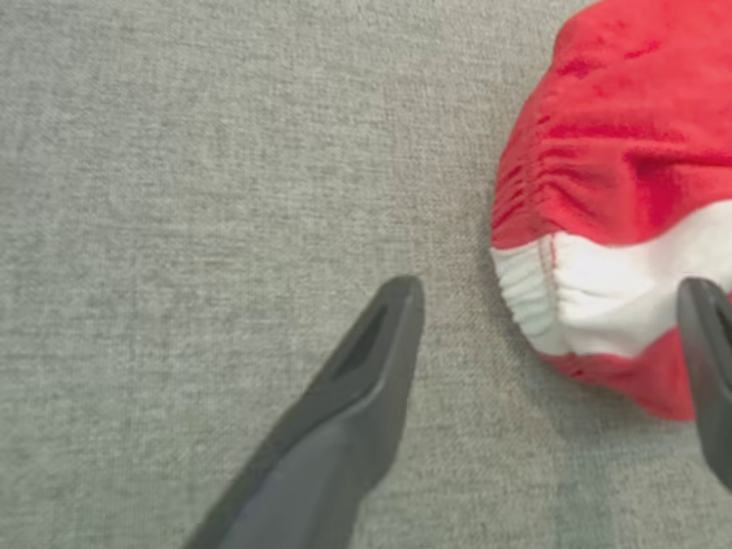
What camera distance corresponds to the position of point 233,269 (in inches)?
4.94

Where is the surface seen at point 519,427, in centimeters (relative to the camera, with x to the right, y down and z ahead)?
(2.9, 3.0, 12.0)

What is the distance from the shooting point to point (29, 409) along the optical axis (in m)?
0.111

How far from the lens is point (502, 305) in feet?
0.428

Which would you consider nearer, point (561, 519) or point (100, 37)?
point (561, 519)

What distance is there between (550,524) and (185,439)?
6.5 centimetres

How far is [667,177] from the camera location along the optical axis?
118 millimetres

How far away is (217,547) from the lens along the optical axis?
0.227 feet

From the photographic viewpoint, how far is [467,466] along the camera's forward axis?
0.380 ft

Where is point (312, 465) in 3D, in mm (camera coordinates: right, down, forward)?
(-6, 22, 77)

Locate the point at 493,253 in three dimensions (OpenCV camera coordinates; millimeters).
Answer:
(25, -4, 126)

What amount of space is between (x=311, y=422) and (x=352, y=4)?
0.120 metres

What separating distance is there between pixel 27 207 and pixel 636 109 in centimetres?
11.2

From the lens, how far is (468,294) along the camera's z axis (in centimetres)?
13.1

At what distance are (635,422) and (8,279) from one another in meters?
0.116

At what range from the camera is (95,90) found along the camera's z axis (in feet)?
0.454

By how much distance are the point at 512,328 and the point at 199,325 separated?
0.058 meters

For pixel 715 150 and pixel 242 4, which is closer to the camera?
pixel 715 150

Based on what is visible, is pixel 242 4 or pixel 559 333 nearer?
pixel 559 333

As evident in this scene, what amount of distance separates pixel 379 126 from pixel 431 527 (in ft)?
0.281

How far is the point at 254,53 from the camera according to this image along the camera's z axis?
0.493 feet
